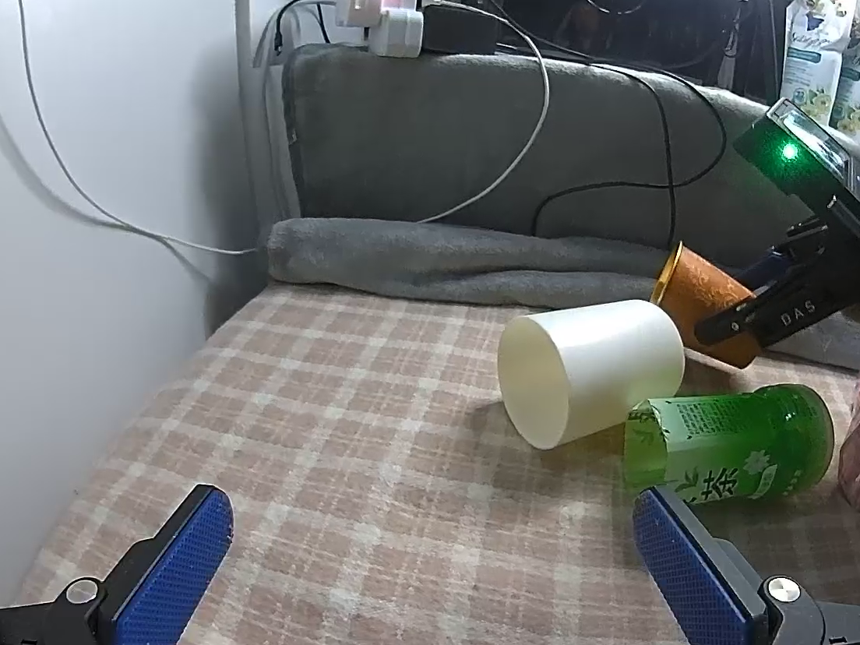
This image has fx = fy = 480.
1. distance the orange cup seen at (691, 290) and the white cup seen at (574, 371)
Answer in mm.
Approx. 109 mm.
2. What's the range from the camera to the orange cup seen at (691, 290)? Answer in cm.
Approx. 25.8 cm.
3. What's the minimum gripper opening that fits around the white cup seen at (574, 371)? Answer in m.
Approx. 0.063 m.
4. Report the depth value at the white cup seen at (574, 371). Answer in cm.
Approx. 21.6 cm.
